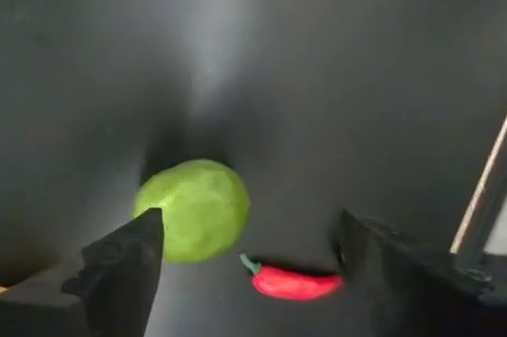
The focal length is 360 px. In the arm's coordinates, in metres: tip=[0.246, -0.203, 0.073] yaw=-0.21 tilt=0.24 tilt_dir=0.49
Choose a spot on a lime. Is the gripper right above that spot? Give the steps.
Lime: at (192, 207)
Going straight down, the gripper lands at: (229, 189)
Error right in the picture ≈ -0.016 m
Error up in the picture ≈ -0.006 m
Picture right, in the arm's axes = (cos(yaw), sin(yaw)) = (cos(-0.21), sin(-0.21)) = (0.978, -0.208)
Picture up, in the arm's axes = (-sin(yaw), cos(yaw)) = (0.208, 0.978)
Move = error right × picture right + error up × picture up = -0.016 × (0.978, -0.208) + (-0.006) × (0.208, 0.978) = (-0.017, -0.003) m
Target = tip + move = (0.246, -0.203) + (-0.017, -0.003) = (0.229, -0.206) m
Distance to move = √((-0.017)² + (-0.003)²) = 0.017 m
Lined up (within 0.02 m)? 0.017 < 0.02, so yes
